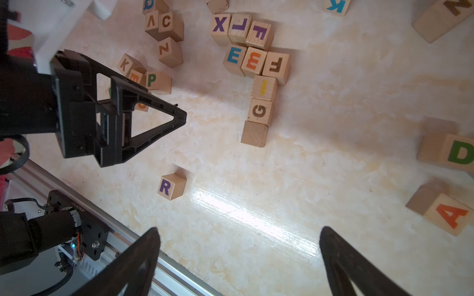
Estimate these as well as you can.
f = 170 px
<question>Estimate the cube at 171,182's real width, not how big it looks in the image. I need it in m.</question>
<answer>0.040 meters.</answer>
